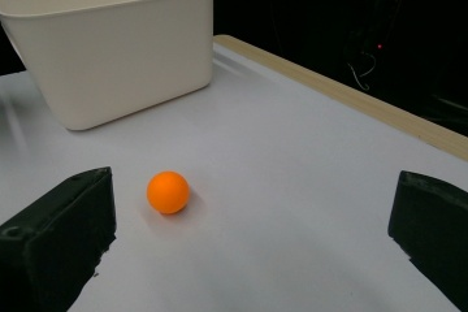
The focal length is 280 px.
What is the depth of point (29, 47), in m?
0.290
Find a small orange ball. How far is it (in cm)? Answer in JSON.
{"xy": [167, 187], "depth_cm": 25.6}
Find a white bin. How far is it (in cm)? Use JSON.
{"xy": [115, 55], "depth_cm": 33.8}
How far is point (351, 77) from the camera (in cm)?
149.6
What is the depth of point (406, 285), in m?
0.217
